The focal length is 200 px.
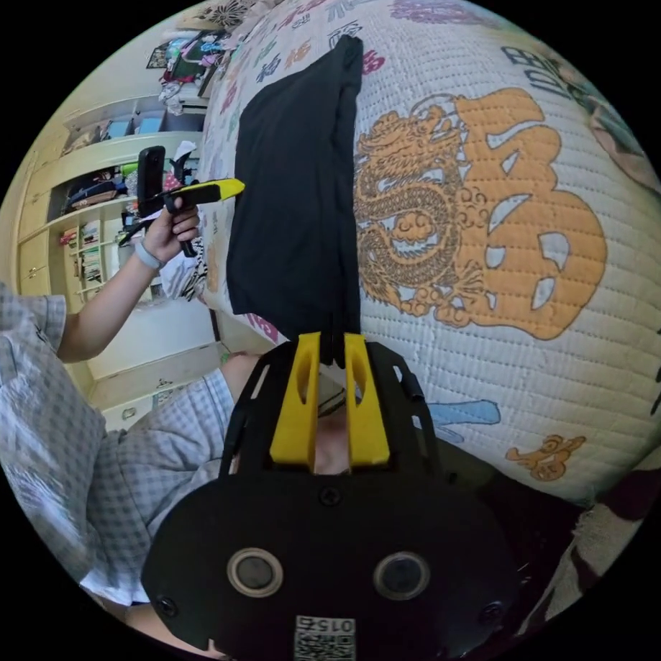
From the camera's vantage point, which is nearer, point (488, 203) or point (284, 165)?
point (488, 203)

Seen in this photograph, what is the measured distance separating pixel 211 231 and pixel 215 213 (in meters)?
0.07

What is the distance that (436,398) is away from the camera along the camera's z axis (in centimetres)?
12.0

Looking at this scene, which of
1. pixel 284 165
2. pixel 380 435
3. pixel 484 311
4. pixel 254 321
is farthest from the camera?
pixel 254 321

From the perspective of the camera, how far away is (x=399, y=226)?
0.378ft

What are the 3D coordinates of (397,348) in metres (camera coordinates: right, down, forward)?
(0.047, 0.012, 0.136)

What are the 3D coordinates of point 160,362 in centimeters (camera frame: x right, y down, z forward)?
(-220.4, 37.6, 205.2)

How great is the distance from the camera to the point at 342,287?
156 mm

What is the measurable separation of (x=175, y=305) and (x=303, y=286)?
2.79 meters

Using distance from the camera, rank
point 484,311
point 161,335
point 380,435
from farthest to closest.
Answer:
point 161,335
point 484,311
point 380,435

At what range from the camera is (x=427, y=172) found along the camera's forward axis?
91 mm

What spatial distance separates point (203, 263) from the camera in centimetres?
58.7

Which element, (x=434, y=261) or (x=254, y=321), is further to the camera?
(x=254, y=321)

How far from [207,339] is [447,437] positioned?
309.1 cm

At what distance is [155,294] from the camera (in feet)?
5.73

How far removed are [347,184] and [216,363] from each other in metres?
2.46

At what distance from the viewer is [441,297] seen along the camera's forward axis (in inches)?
4.20

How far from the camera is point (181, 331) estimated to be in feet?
7.50

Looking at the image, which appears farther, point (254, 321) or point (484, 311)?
point (254, 321)

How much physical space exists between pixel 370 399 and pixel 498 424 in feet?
0.30

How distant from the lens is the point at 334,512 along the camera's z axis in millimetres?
38

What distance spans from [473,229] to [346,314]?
10.7 cm

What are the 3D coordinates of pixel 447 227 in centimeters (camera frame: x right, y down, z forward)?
(6.4, -5.8, 9.4)
